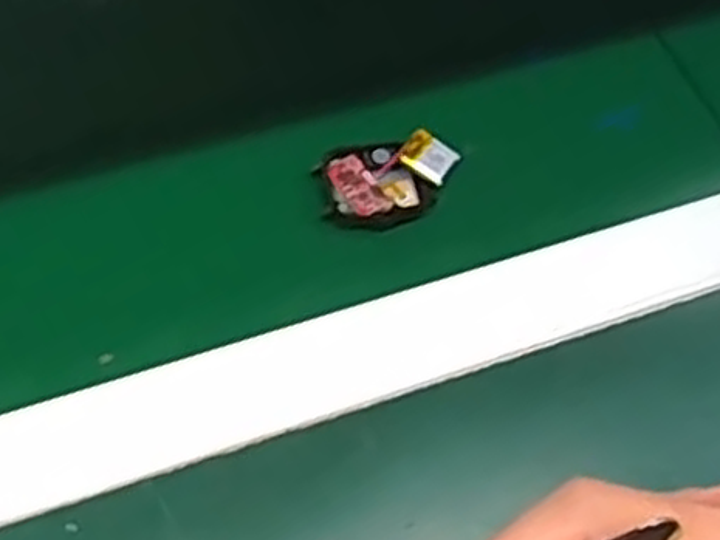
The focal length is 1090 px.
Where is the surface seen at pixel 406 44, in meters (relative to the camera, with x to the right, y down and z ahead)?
(0.037, -0.178, 0.854)

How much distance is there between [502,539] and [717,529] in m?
0.06

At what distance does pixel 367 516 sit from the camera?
0.41 meters

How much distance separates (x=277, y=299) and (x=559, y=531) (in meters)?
0.18

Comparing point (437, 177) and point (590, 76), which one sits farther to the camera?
point (590, 76)

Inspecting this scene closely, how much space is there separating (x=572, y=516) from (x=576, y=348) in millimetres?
150

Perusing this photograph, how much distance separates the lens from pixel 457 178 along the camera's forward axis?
18.44 inches

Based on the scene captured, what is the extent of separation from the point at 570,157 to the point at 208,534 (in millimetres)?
234

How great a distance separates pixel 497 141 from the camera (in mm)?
487

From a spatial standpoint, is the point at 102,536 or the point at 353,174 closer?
the point at 102,536

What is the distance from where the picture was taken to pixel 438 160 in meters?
0.46

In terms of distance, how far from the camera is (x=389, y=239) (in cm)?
44.9

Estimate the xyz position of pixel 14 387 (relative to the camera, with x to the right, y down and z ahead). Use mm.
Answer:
(-132, 45, 413)

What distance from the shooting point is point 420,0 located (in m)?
0.81

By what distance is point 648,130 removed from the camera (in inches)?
19.68

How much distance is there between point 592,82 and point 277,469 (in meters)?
0.24

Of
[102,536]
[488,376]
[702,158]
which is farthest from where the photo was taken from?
[702,158]

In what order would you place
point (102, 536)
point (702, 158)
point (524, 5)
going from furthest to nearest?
point (524, 5) → point (702, 158) → point (102, 536)

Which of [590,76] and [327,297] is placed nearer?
[327,297]

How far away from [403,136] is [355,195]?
40mm

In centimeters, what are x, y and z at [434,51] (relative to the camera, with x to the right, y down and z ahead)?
(5.7, -16.6, 82.7)

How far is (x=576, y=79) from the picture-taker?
0.51 meters

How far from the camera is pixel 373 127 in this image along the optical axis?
1.566 ft
